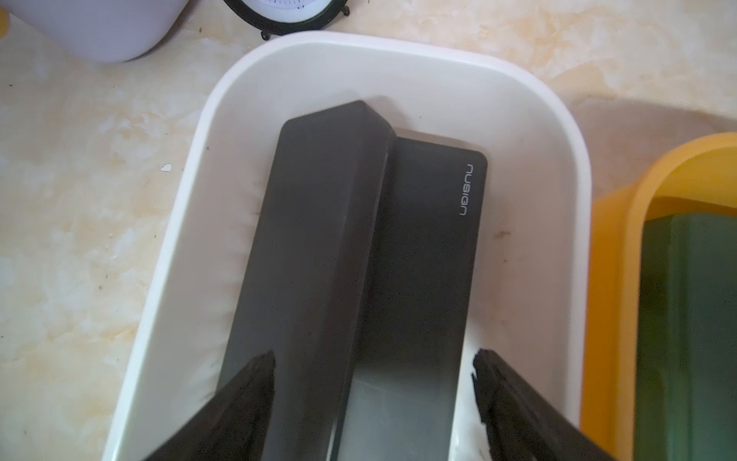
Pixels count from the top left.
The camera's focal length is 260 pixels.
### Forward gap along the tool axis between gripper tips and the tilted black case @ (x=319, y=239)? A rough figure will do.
approx. 38 mm

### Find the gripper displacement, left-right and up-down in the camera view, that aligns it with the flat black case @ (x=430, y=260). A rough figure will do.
30 mm right and 13 mm up

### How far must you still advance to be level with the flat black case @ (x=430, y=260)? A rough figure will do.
approx. 51 mm

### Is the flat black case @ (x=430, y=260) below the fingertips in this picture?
no

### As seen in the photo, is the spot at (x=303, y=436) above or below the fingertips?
below

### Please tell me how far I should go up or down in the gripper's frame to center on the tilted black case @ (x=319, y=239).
32 mm up

